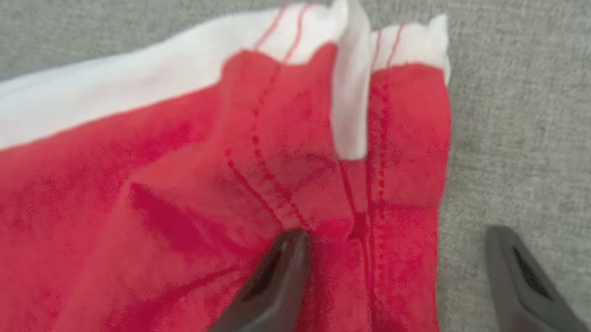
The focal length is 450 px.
From the camera, how far is the point at (93, 292)?
A: 1.6 inches
B: 2.5 inches
C: 4.1 inches
C
From the camera, how far is the point at (493, 55)?
A: 4.0 inches
B: 1.5 inches
C: 6.5 inches
D: 2.5 inches
A
From the camera, how far is the point at (504, 119)?
A: 3.8 inches
B: 5.9 inches
A
From the camera, how far is the point at (461, 14)?
A: 4.2 inches
B: 9.2 inches
A
From the camera, how far is the point at (449, 157)?
A: 3.9 inches
B: 6.0 inches
A
From the camera, how far is the point at (554, 137)?
A: 2.3 inches
B: 3.6 inches
B
